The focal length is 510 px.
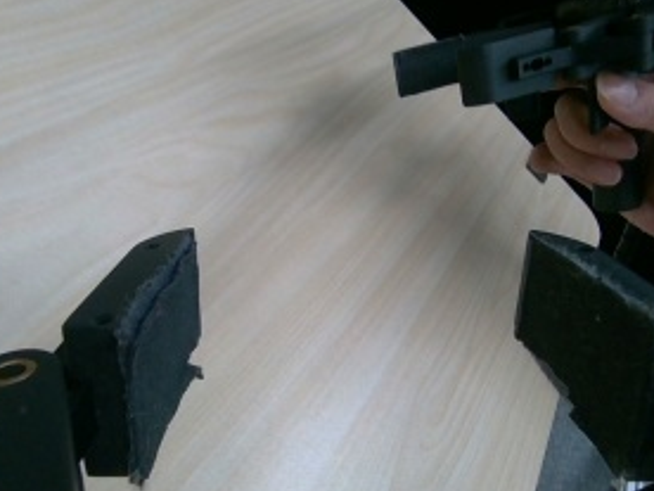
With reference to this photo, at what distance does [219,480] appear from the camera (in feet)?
0.614

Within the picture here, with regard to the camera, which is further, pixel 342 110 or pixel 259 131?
pixel 342 110

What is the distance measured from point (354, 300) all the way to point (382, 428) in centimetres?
6.3

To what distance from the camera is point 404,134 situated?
1.183ft

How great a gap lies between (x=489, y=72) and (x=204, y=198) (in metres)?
0.135

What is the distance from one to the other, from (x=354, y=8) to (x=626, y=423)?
0.396 metres

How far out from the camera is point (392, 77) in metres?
0.387

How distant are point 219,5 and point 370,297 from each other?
20.1cm

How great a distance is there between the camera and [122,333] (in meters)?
0.068

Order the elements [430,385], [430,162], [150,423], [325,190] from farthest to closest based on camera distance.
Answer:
[430,162], [325,190], [430,385], [150,423]

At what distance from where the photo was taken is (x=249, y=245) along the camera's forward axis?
0.243 meters

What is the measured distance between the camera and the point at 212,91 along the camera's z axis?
10.84 inches

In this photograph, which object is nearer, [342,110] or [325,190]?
[325,190]

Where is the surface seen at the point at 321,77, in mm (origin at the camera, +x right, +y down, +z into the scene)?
(-4, -112, 337)

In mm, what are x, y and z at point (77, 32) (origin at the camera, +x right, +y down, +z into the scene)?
(-122, -104, 242)

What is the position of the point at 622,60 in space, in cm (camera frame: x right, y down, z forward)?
(11.7, -7.4, 20.4)

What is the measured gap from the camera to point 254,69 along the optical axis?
0.303m

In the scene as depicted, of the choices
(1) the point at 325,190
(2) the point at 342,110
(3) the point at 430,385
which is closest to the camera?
(3) the point at 430,385

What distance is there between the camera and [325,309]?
251mm

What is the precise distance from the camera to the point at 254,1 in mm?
334

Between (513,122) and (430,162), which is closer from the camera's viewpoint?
(430,162)

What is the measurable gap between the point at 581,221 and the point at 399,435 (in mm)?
304

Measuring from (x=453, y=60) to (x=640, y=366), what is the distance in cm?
22.0
